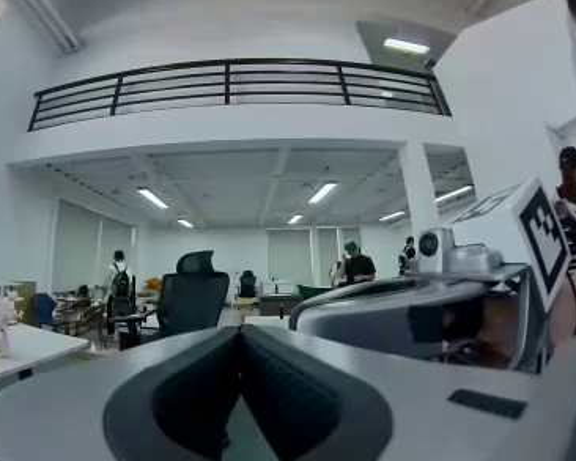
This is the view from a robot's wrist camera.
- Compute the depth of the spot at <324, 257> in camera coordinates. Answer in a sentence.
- The distance from the camera to the spot at <324, 257> is 6.3 m.
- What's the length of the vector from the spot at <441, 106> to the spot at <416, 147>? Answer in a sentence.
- The actual distance between the spot at <441, 106> and the spot at <416, 147> is close to 1.3 m.
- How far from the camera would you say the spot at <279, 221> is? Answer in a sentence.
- The depth at the spot at <279, 221> is 6.0 m.
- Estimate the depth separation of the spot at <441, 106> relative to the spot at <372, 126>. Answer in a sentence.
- From the viewpoint, the spot at <441, 106> is farther than the spot at <372, 126> by approximately 0.6 m.
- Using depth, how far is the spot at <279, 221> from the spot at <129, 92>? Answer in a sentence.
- The actual distance between the spot at <279, 221> and the spot at <129, 92> is close to 4.4 m.
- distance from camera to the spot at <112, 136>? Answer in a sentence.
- The depth of the spot at <112, 136> is 2.1 m.
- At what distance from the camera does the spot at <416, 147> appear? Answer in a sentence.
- The distance between the lens and the spot at <416, 147> is 2.7 m.
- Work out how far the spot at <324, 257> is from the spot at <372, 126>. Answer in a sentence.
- The real-world distance between the spot at <324, 257> and the spot at <372, 126> is approximately 4.1 m.
